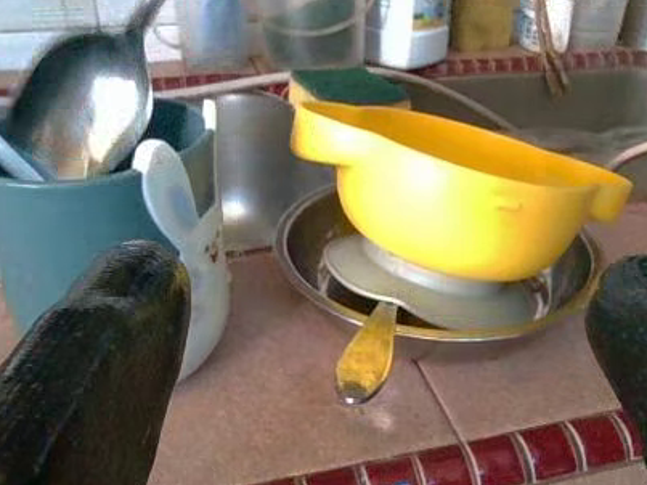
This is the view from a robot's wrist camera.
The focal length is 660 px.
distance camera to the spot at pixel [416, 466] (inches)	8.8
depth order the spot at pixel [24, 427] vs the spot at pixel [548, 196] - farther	spot at pixel [548, 196]
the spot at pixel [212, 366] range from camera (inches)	10.3
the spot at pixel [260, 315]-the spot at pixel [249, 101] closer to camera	spot at pixel [260, 315]
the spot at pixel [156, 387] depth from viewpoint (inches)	3.4
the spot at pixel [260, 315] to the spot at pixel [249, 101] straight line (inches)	14.0
